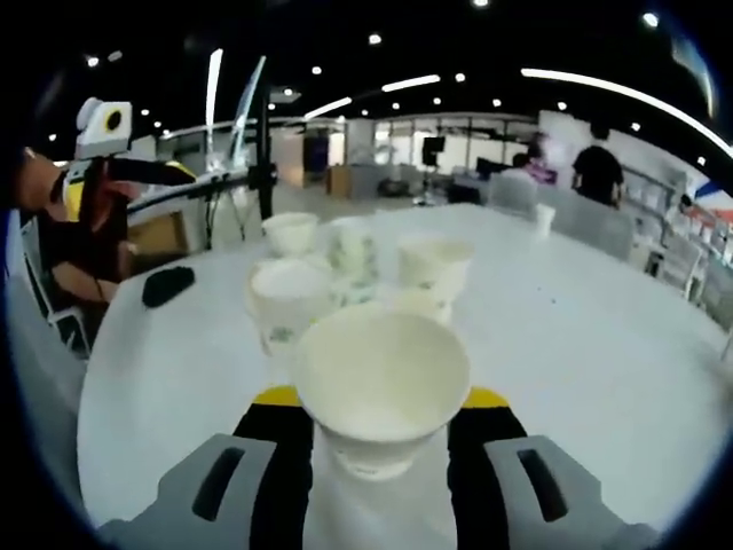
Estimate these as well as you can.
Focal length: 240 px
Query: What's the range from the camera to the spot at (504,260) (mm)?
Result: 407 millimeters.
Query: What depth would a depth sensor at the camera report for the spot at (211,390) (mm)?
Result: 145 millimeters.
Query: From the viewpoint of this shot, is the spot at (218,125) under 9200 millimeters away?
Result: Yes.
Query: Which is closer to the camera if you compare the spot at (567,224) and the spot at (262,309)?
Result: The spot at (262,309).
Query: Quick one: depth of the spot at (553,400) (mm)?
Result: 143 millimeters.
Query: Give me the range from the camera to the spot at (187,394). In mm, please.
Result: 134 millimeters.
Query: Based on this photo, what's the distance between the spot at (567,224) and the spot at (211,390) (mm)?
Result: 1002 millimeters.
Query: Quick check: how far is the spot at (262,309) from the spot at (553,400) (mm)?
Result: 235 millimeters.
